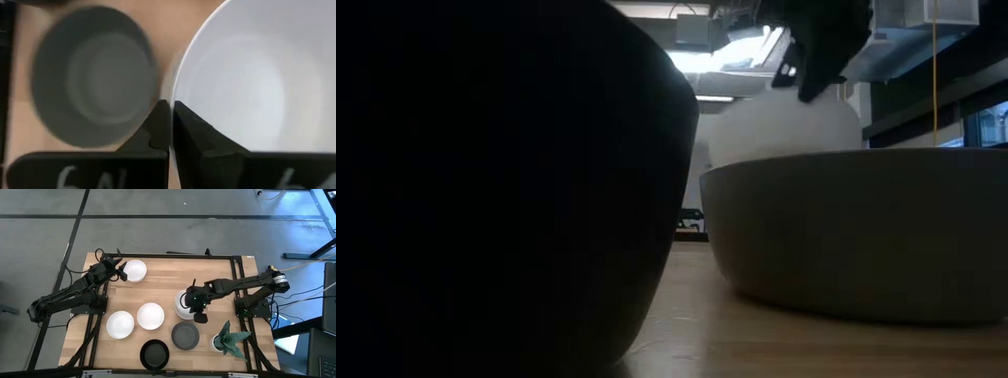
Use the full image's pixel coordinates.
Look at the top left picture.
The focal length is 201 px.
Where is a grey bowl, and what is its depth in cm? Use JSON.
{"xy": [94, 73], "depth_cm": 28.8}
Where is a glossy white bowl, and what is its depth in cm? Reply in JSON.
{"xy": [253, 73], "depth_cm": 14.9}
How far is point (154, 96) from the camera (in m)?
0.266
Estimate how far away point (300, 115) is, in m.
0.153
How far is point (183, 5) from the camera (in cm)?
25.9
